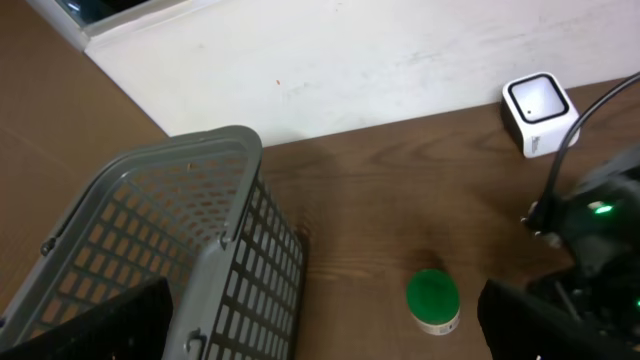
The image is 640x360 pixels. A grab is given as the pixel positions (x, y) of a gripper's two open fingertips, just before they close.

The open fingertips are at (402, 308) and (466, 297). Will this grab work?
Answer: Yes

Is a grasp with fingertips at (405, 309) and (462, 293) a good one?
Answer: Yes

